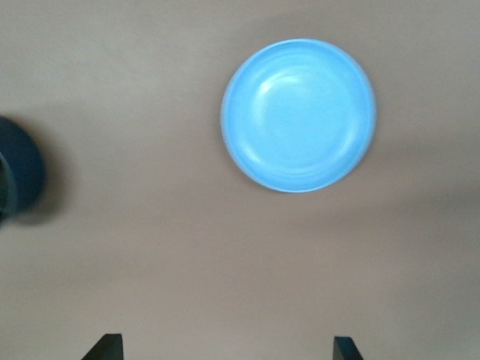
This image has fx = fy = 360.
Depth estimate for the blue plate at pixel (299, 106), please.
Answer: roughly 48.9cm
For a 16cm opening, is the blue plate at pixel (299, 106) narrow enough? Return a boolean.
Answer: false
